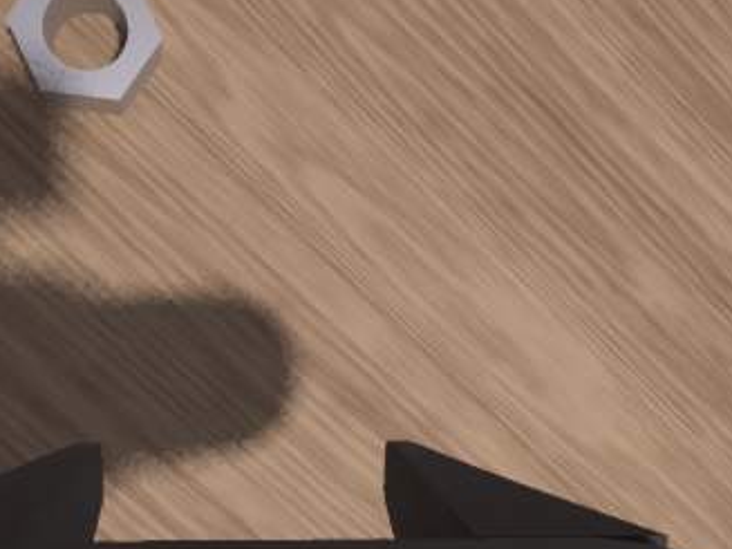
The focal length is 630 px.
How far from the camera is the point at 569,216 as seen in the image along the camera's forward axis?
0.811 ft

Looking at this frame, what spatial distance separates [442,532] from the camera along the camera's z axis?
0.101 m

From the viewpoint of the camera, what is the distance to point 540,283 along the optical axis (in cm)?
24.4

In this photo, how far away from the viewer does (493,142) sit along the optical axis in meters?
0.237

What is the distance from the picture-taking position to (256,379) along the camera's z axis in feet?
0.692

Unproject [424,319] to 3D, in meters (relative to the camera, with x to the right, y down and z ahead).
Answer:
(0.019, 0.016, 0.230)

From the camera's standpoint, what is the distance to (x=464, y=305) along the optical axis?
23.5cm

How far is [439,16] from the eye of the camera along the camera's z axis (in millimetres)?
230

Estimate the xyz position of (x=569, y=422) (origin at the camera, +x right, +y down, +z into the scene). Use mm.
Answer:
(72, 54, 249)

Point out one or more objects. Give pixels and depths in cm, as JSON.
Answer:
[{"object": "nut", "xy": [68, 1], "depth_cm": 17.8}]

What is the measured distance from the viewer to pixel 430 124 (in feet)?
0.753
